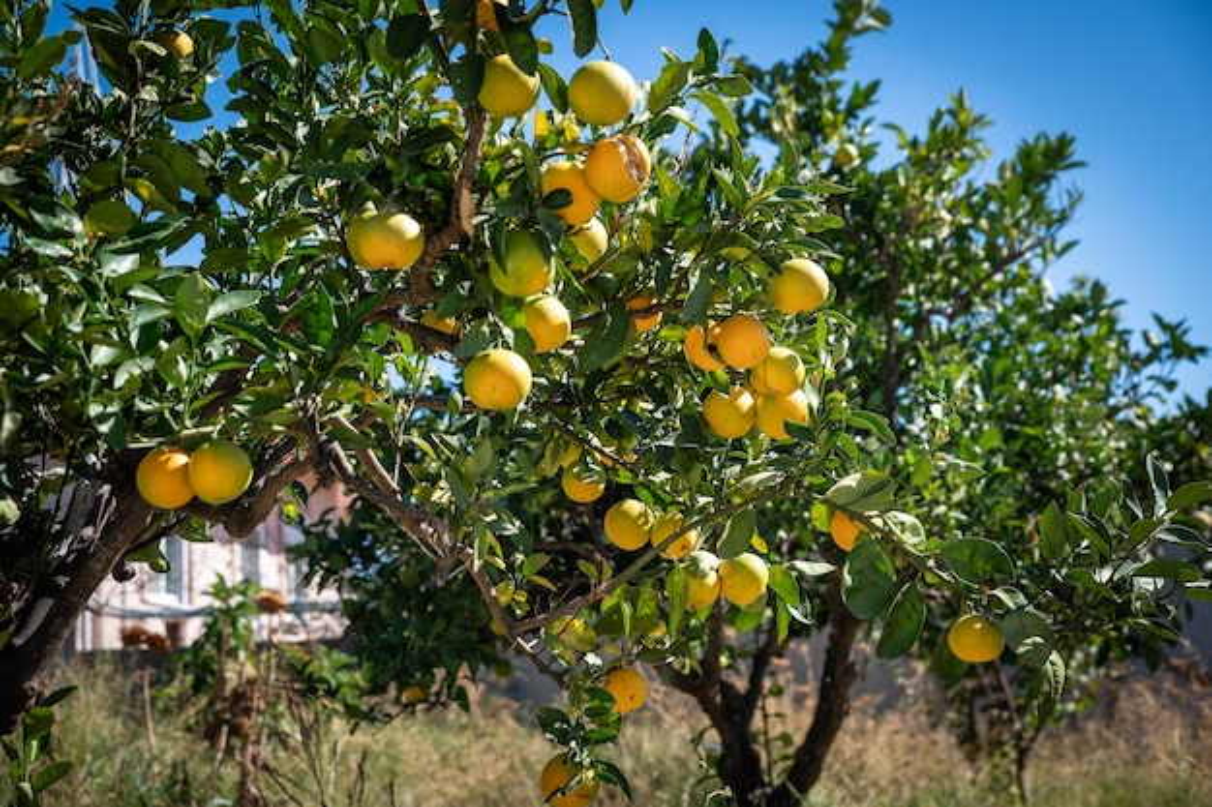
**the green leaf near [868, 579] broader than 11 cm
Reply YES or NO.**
NO

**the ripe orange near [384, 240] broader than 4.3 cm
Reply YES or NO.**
YES

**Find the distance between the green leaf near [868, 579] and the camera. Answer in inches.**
76.5 in

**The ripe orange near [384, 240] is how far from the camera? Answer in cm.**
173.5 cm

